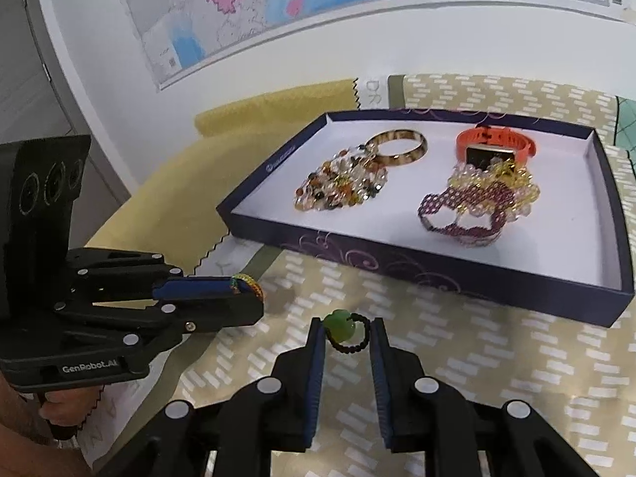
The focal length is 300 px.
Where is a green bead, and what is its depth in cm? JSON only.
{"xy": [338, 324], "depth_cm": 12.6}
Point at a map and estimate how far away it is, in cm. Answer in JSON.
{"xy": [182, 17], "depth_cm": 41.2}
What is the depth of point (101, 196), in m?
1.10
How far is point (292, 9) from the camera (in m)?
0.34
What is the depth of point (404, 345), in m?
0.15
